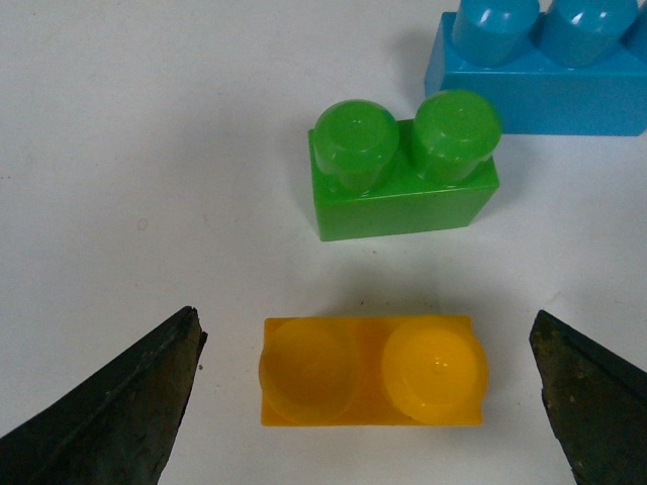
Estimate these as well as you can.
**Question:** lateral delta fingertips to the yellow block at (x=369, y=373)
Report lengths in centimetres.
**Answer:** right: 0.3 cm

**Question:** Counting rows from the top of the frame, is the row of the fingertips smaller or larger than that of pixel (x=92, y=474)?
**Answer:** smaller

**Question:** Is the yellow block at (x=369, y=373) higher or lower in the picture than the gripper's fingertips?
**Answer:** lower

